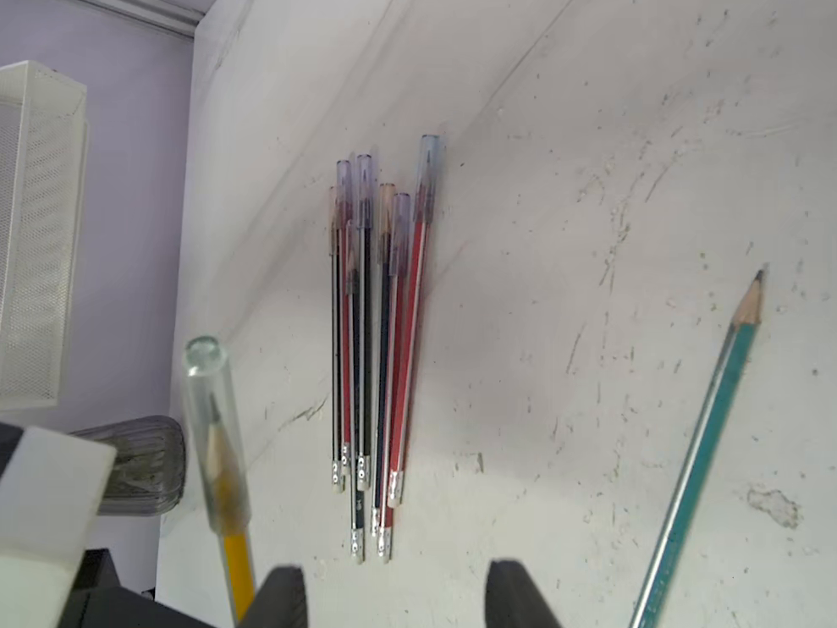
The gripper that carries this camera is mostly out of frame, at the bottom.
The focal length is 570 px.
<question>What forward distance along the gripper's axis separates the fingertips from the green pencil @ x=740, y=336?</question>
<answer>93 mm</answer>
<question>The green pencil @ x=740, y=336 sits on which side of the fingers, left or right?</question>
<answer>Right</answer>
